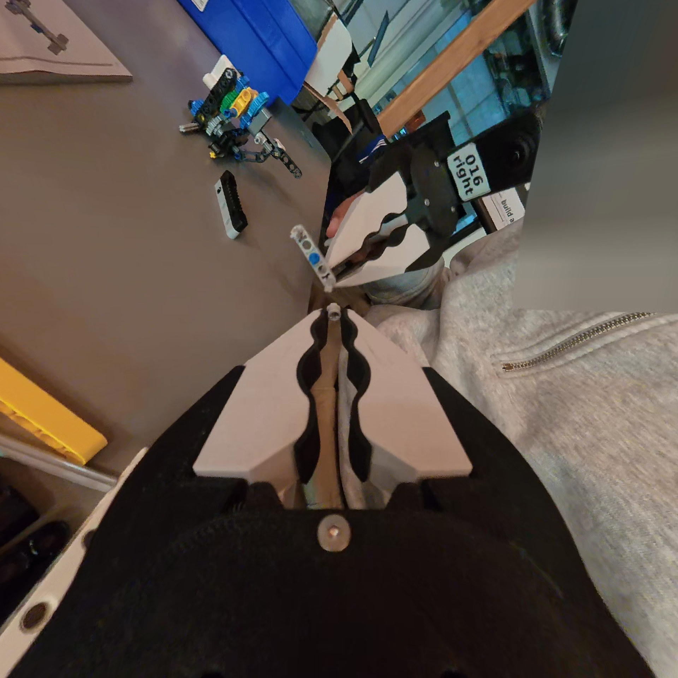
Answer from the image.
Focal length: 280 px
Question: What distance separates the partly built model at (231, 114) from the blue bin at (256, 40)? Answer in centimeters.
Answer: 25.1 cm

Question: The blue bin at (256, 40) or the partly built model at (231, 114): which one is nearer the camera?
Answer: the partly built model

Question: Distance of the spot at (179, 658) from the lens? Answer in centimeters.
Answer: 3.8 cm

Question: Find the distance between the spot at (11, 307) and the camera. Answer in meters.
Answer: 0.096 m

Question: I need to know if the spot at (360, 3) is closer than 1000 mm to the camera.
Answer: no

